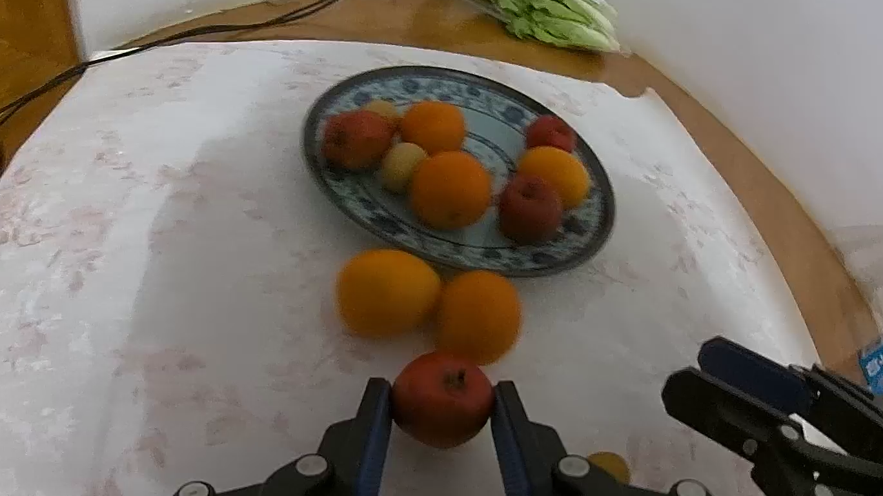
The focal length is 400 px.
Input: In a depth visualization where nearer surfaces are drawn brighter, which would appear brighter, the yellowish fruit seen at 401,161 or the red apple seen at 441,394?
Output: The red apple.
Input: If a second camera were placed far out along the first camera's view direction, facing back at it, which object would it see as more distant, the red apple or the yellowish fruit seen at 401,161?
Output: The red apple.
